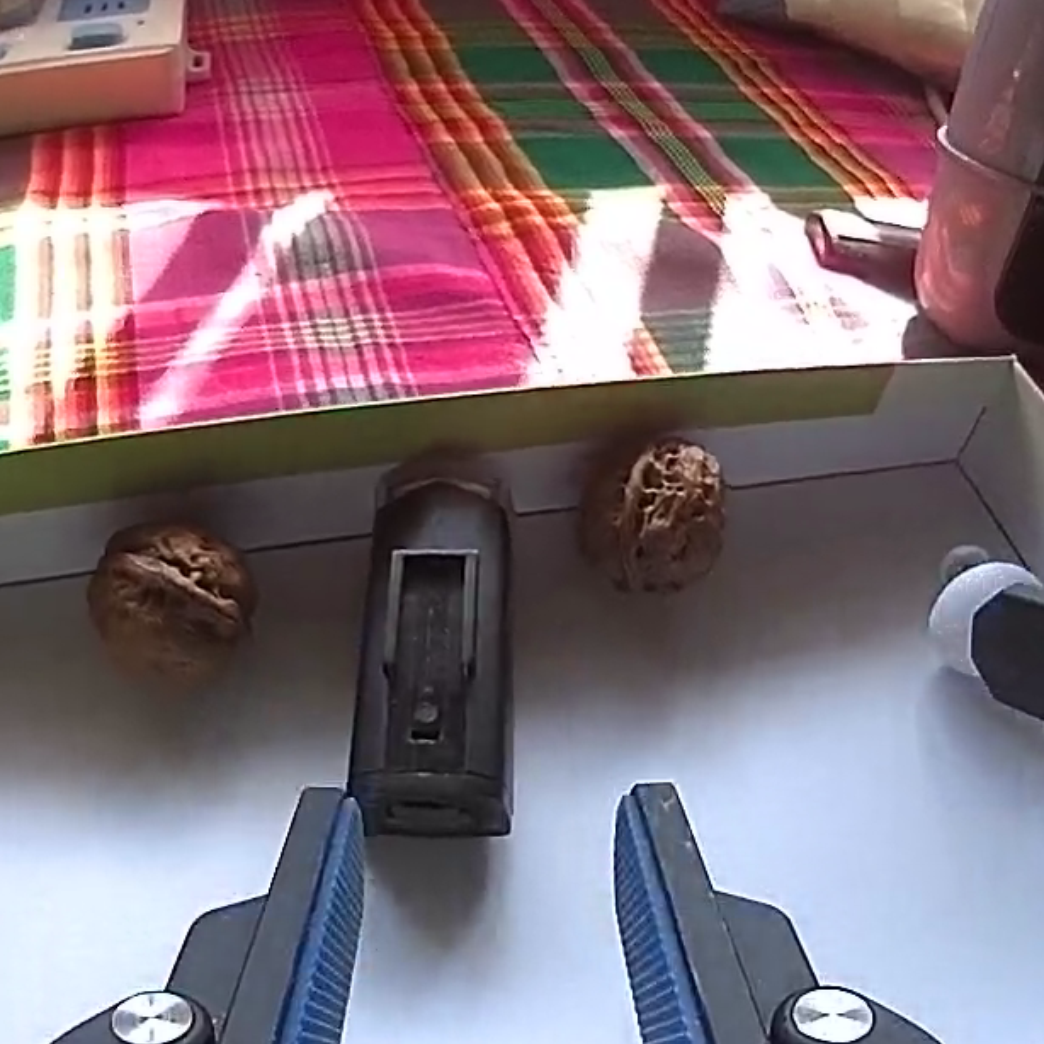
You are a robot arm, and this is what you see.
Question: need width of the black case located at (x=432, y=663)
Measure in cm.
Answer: 2.5 centimetres wide.

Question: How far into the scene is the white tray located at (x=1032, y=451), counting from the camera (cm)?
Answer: 21.9 centimetres or so.

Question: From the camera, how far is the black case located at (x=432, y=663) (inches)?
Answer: I'd say 6.7 inches.

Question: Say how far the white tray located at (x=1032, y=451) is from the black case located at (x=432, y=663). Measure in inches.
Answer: 5.9 inches or so.

